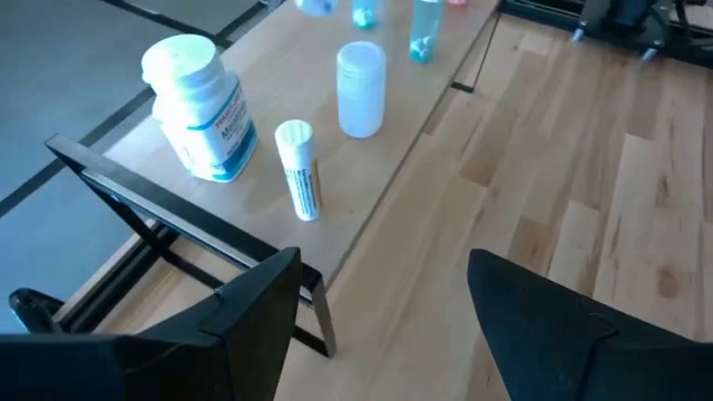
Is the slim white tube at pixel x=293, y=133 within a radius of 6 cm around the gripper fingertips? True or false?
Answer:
False
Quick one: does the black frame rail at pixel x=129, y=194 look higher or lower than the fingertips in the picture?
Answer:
Higher
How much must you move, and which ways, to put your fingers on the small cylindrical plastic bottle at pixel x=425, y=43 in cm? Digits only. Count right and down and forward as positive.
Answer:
4.5, -7.9, 23.7
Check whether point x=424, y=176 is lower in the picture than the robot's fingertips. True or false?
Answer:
False
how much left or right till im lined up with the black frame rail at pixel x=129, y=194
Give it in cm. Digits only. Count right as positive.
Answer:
-14.3
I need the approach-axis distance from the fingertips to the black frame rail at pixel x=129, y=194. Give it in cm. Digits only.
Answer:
9.9
